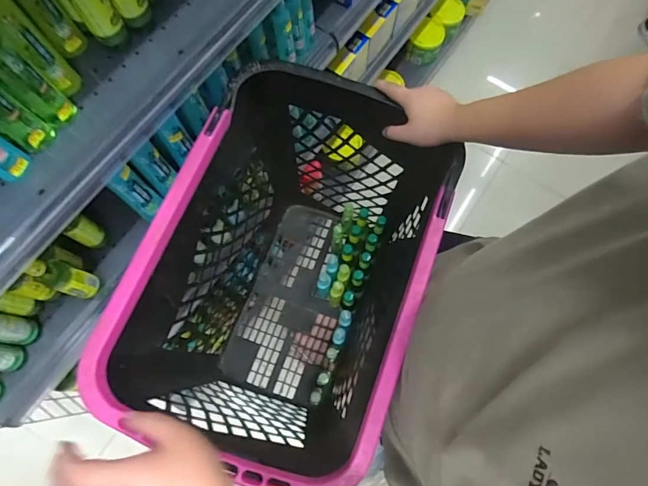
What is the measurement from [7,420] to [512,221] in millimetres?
1103

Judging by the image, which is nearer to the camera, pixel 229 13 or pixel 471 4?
pixel 229 13

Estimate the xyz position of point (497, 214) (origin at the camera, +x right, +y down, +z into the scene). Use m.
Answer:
(0.451, -0.074, 1.023)

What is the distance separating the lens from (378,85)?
610 millimetres

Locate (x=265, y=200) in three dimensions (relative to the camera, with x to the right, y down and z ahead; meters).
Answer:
(-0.125, -0.091, 0.882)

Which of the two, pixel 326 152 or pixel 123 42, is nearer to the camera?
pixel 123 42

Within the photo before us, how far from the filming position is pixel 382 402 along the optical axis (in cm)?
48.5

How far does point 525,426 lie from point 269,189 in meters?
0.72

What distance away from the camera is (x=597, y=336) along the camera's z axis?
212 mm

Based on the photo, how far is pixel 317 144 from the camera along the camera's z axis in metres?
0.77

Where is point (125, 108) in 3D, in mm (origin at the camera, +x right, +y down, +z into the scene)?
(-248, -168, 519)

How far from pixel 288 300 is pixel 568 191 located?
734 mm

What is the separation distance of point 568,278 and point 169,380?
0.60 metres

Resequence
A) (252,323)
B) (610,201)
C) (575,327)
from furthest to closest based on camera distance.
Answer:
1. (252,323)
2. (610,201)
3. (575,327)

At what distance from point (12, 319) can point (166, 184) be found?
0.29 metres

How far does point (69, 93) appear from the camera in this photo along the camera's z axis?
0.50 m

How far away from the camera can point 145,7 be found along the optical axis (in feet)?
1.68

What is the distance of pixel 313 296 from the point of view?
96.6 centimetres

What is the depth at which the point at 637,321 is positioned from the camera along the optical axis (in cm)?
19.7

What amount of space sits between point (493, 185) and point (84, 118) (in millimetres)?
851

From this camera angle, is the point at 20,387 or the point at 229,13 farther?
the point at 20,387

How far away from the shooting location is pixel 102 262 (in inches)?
27.29

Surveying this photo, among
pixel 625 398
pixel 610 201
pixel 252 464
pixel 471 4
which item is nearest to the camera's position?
pixel 625 398
